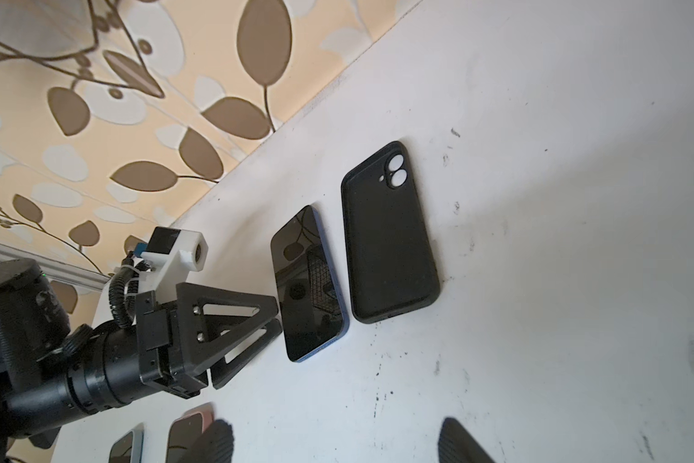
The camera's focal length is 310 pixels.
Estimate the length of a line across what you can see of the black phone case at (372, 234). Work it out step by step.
True size ≈ 7.5 cm
Edges: (345, 241), (424, 222)
Size in the image = sqrt((424 - 345)^2 + (241 - 222)^2) = 81 px
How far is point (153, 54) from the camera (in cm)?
40.7
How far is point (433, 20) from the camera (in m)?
0.328
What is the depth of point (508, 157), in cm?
22.3
